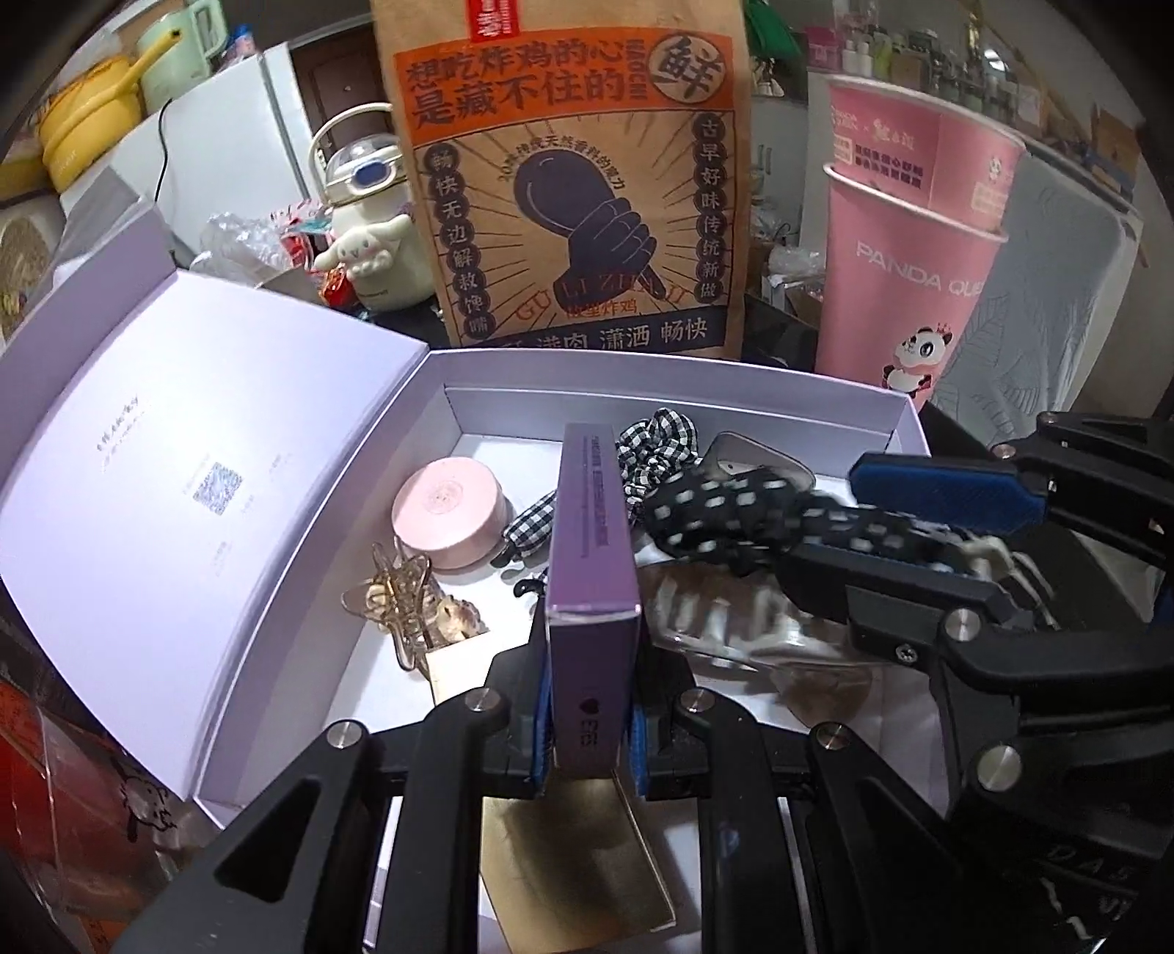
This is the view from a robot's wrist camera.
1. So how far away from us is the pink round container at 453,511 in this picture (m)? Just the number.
0.184
